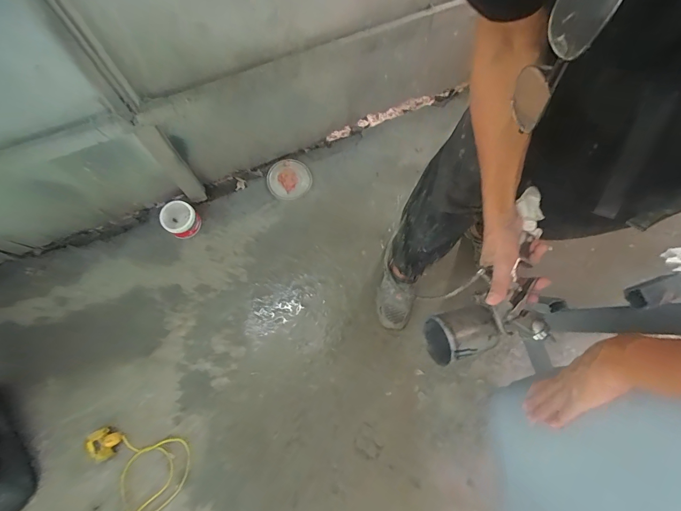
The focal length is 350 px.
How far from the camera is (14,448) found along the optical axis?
98.1cm

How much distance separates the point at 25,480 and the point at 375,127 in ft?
4.967

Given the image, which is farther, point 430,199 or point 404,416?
point 404,416

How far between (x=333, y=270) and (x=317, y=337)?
221 mm

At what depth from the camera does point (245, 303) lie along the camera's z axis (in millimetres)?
1101

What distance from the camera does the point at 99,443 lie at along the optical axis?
96.7 centimetres

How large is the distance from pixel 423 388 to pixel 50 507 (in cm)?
109.7

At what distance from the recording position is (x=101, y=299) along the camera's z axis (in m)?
1.111

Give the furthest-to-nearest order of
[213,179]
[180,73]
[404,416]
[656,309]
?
1. [213,179]
2. [404,416]
3. [180,73]
4. [656,309]

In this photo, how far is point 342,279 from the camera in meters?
1.151

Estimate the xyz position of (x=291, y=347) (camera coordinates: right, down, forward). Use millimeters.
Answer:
(-156, 293, 1107)

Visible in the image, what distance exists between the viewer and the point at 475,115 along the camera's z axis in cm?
45.8

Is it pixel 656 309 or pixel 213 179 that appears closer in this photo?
pixel 656 309

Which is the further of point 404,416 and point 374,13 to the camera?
point 404,416

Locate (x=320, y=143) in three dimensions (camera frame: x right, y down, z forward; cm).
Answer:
(-7.3, -40.8, 126.4)

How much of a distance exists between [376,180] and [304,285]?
17.77 inches

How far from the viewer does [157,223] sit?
1120 mm

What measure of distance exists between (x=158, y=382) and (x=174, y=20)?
92.4cm

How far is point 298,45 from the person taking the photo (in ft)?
2.597

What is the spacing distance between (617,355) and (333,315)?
804mm

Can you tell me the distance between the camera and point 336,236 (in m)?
1.188

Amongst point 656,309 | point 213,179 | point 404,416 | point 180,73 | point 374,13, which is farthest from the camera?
point 213,179

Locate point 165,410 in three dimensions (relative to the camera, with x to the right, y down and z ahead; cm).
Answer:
(-50.9, 45.1, 101.1)
